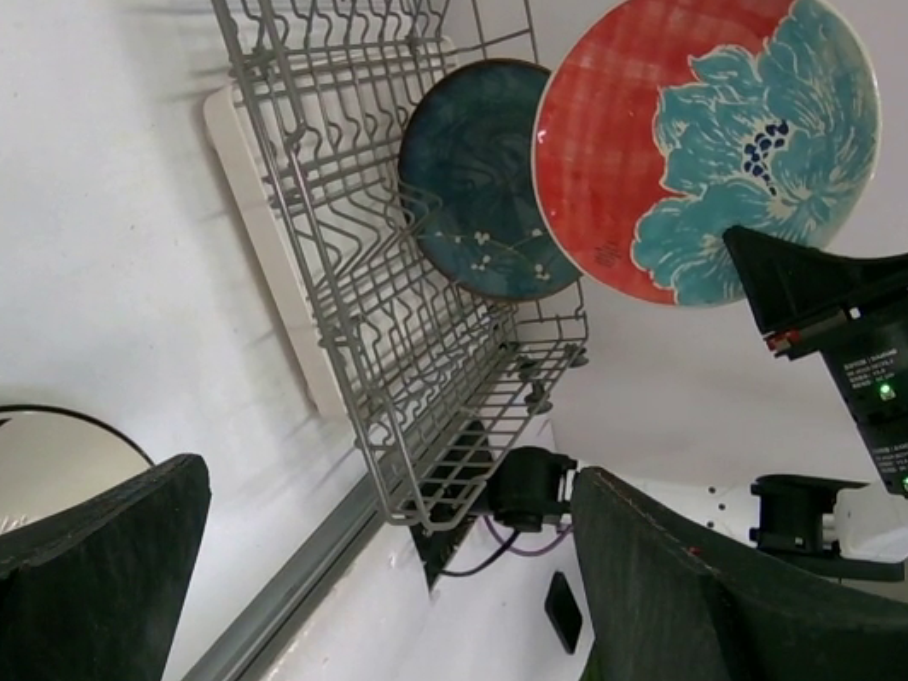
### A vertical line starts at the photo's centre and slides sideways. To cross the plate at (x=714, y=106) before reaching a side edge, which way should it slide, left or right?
Right

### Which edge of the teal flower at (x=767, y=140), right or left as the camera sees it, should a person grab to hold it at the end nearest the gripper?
Left

